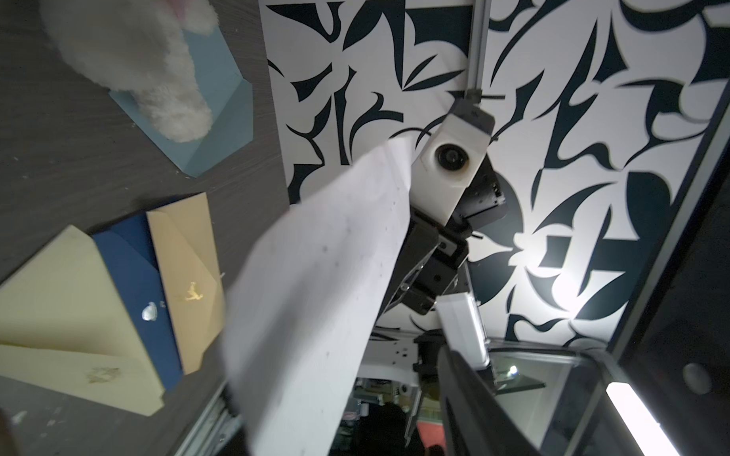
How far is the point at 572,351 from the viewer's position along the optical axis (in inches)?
31.76

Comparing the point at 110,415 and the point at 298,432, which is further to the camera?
the point at 110,415

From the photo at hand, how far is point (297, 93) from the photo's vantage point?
0.642 metres

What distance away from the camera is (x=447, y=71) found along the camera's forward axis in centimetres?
56.7

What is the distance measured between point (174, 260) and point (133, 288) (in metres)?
0.046

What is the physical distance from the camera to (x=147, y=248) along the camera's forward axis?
0.325 m

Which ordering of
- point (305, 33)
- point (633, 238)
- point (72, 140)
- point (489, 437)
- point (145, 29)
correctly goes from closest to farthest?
point (489, 437)
point (145, 29)
point (72, 140)
point (305, 33)
point (633, 238)

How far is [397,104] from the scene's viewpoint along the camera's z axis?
0.613m

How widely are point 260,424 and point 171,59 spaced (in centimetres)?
32.0

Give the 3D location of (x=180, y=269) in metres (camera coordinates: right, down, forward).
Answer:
(-0.234, 0.049, 0.347)

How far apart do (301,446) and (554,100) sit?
28.17 inches

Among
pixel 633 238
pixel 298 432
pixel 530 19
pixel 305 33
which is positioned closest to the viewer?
pixel 298 432

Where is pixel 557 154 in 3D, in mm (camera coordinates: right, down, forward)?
(447, -160, 597)

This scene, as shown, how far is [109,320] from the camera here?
0.293 metres

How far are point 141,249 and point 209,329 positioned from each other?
176mm

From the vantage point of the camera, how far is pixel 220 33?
0.422 m

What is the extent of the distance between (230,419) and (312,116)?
61.9 cm

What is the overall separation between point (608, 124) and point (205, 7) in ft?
2.502

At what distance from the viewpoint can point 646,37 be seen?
485 mm

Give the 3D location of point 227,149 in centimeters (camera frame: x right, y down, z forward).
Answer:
(-21.8, -11.9, 42.6)

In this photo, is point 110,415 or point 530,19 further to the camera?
point 530,19

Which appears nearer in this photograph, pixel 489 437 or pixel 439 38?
pixel 489 437

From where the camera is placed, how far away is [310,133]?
2.222ft
